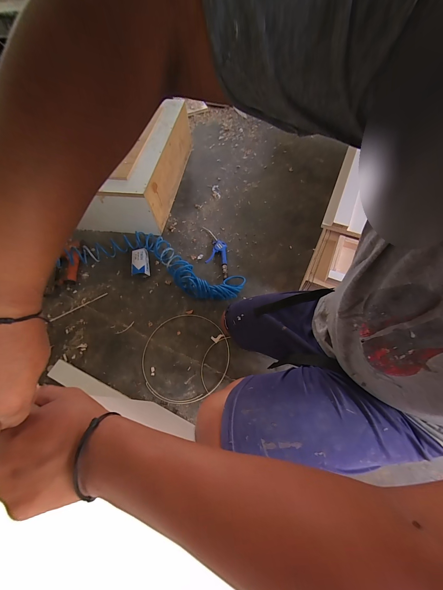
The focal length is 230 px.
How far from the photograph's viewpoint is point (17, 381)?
16.7 cm

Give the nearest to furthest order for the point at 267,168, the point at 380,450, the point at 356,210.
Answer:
1. the point at 380,450
2. the point at 356,210
3. the point at 267,168

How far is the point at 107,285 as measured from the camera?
938 millimetres

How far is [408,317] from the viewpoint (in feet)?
0.708

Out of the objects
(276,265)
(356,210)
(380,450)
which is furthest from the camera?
(276,265)

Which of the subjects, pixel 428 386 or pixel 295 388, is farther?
pixel 295 388

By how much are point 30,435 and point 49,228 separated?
0.560 ft

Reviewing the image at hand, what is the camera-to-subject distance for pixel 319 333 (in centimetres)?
46.0

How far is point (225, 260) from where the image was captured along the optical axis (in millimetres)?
960

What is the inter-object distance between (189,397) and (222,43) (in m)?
0.769

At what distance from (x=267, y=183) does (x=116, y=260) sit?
842 mm

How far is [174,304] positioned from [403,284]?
0.761m

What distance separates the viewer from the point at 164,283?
36.81 inches

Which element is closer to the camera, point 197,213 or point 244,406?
point 244,406

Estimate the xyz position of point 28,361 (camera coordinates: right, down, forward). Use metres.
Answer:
(-0.147, 0.051, 0.174)

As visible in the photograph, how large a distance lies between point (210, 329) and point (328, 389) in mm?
507

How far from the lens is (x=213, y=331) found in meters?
0.829

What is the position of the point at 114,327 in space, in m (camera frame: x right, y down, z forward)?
(-0.398, 0.121, 0.852)

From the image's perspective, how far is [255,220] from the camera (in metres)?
1.073

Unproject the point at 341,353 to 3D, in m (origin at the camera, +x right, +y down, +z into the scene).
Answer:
(0.189, 0.092, 0.361)

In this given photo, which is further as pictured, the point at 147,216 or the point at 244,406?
the point at 147,216

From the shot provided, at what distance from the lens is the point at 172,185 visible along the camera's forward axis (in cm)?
116.2

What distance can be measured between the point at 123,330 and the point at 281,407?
0.676 metres
